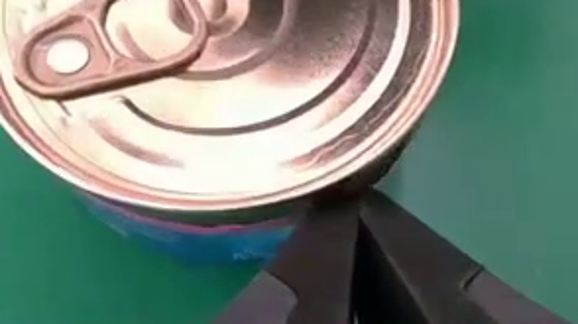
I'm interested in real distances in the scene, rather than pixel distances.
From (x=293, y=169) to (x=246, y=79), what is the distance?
17 mm

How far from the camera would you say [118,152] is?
3.87 inches

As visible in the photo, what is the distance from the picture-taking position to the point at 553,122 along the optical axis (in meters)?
0.155

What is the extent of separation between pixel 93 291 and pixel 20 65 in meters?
0.056

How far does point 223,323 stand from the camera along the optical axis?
0.064 meters

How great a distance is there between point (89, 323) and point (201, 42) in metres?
0.067

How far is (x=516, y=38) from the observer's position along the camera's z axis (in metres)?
0.165

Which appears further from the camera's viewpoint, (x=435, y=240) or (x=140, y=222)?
(x=140, y=222)

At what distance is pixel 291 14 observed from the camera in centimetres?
10.6

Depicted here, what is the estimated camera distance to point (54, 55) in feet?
0.336

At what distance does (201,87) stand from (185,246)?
0.103ft

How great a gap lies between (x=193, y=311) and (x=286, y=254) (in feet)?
0.203

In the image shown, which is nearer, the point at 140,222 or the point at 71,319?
the point at 140,222

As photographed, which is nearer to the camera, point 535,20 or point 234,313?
point 234,313

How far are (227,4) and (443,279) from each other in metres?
0.059

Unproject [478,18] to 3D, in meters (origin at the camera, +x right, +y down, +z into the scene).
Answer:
(0.051, -0.039, 0.167)

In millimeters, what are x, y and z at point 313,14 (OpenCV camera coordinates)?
(4, -25, 106)

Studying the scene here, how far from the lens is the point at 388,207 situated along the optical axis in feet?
0.317

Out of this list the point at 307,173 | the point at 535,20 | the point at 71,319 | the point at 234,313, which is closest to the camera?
the point at 234,313

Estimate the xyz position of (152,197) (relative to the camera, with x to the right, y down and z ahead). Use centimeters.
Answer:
(-2.0, 0.5, 9.4)

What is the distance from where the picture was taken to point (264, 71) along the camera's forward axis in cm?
10.3

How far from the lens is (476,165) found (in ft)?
0.492

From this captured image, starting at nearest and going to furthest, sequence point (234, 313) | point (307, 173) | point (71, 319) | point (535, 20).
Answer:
point (234, 313), point (307, 173), point (71, 319), point (535, 20)
